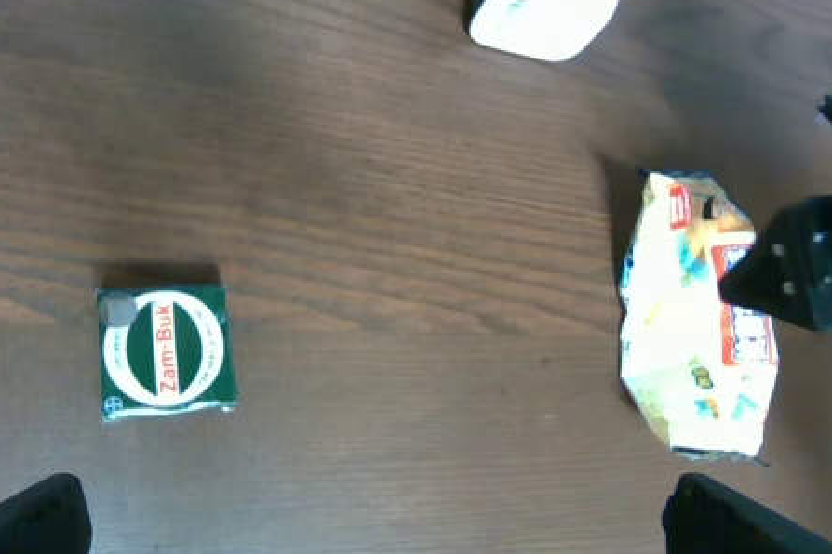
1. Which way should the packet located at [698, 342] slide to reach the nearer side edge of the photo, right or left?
Right
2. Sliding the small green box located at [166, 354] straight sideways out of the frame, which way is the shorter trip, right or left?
Left
